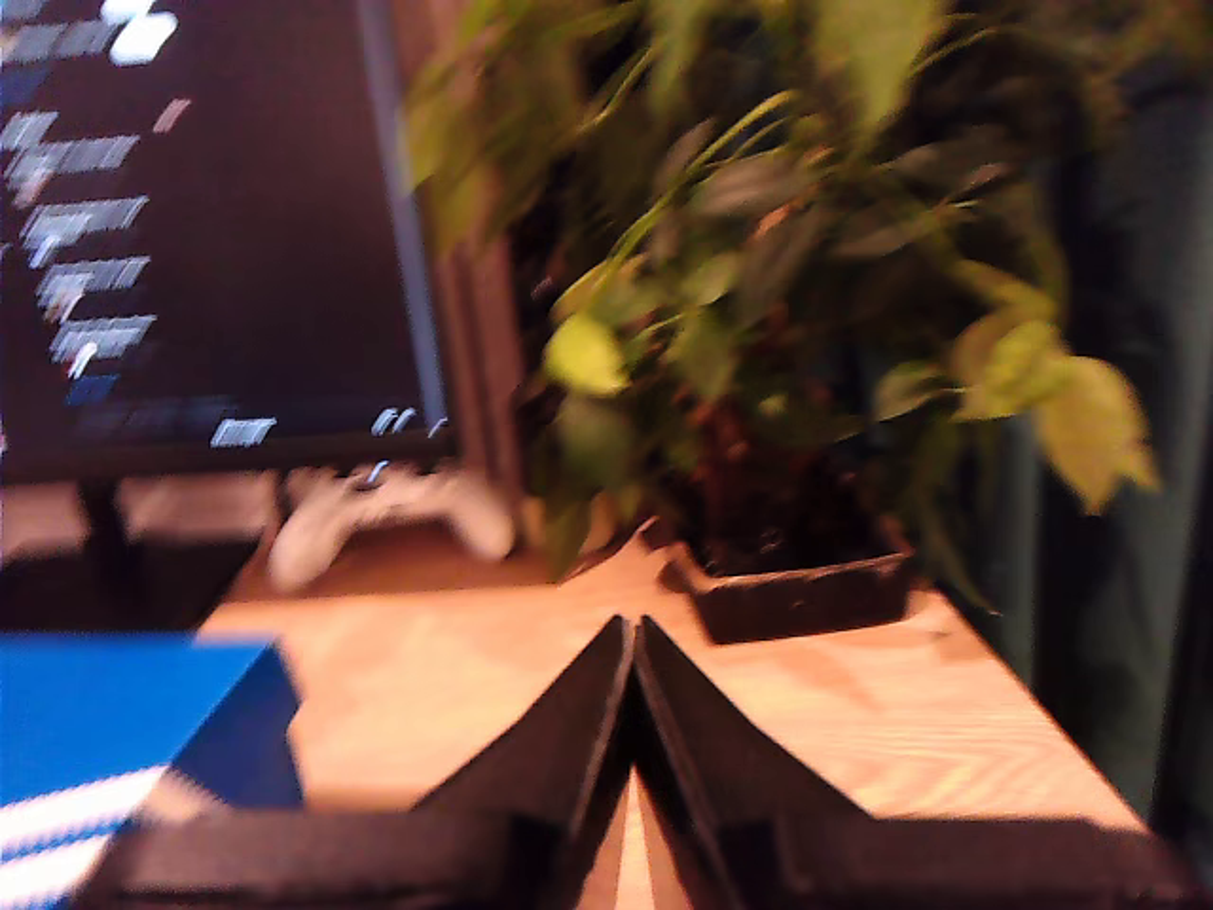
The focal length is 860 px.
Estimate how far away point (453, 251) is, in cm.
44.6
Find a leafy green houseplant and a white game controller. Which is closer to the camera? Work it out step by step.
Leafy green houseplant: at (778, 203), depth ~ 37.9 cm
White game controller: at (372, 497), depth ~ 59.7 cm
Depths: 37.9 < 59.7
Closer: leafy green houseplant
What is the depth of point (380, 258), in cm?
43.3
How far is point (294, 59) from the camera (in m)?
0.41
